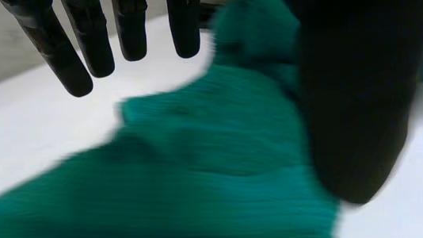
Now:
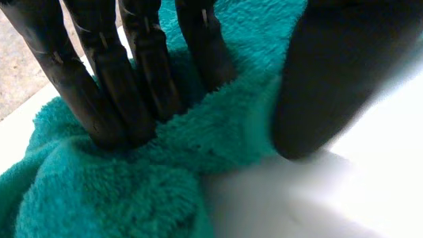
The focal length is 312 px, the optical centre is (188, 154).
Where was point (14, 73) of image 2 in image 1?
out of view
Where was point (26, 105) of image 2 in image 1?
out of view
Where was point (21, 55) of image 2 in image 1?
out of view
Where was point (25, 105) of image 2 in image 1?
out of view
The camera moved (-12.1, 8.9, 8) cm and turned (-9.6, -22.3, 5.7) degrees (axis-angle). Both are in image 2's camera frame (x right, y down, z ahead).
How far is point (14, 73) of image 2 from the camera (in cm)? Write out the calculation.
Same point in image 1: out of view, so can't triangulate
Depth by eye ≈ 49.7 cm
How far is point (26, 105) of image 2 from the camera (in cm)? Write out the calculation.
Same point in image 1: out of view, so can't triangulate
Depth by eye ≈ 47.2 cm
